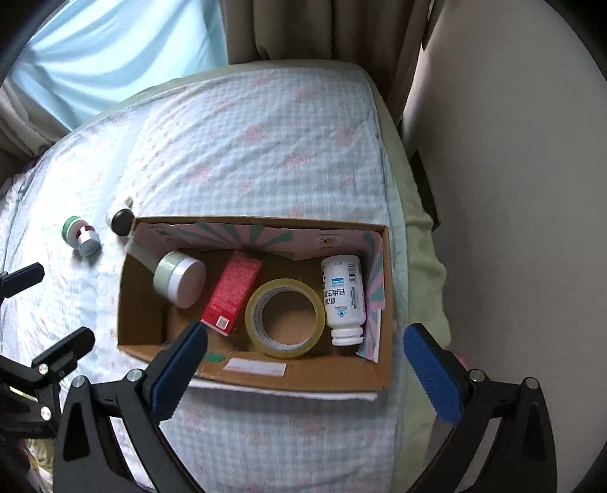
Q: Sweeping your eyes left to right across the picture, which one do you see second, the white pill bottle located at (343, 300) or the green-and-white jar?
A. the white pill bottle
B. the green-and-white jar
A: A. the white pill bottle
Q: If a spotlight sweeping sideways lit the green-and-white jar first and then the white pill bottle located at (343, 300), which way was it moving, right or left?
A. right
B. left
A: A. right
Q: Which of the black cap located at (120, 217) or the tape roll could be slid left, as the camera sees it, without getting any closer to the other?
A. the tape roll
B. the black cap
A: B. the black cap
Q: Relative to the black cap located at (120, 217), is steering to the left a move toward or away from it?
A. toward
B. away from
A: A. toward
